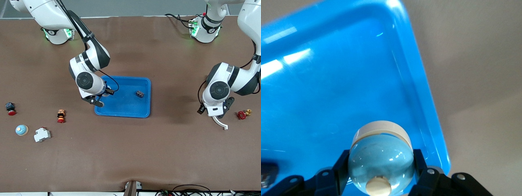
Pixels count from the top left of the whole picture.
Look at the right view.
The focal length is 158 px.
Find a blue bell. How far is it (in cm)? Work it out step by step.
Position in the image: (381, 162)
Opposite edges: (348, 158), (413, 158)
Size in pixels = 413 - 348 = 65 px
True size: about 5.3 cm
Distance = focal length * true size / size in pixels = 158 * 5.3 / 65 = 12.9 cm
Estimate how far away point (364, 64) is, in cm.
18.4
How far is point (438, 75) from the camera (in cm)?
19.7
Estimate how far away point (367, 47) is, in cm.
17.7
